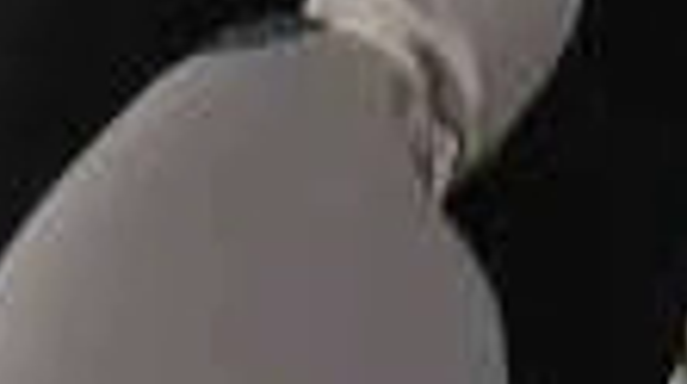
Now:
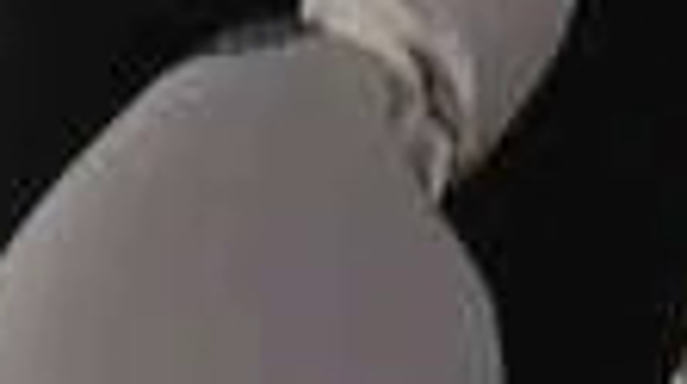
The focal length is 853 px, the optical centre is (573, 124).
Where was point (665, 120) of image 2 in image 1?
[685, 108]
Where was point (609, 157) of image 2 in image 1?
[630, 146]
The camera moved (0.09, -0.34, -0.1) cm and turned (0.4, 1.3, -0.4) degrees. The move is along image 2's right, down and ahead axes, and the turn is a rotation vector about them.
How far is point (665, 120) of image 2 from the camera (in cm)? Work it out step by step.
Same point in image 1: (685, 108)
Lens distortion: small
Corrected for the turn = (685, 108) rotated by (-0.4, -1.3, 0.4) degrees = (665, 115)
Parallax in y = 115 − 120 = -5 px, too small to triangulate
Depth ≈ 77.3 cm
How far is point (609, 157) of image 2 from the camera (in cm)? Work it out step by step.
Same point in image 1: (630, 146)
Lens distortion: small
Corrected for the turn = (630, 146) rotated by (-0.4, -1.3, 0.4) degrees = (610, 152)
Parallax in y = 152 − 157 = -5 px, too small to triangulate
Depth ≈ 77.2 cm
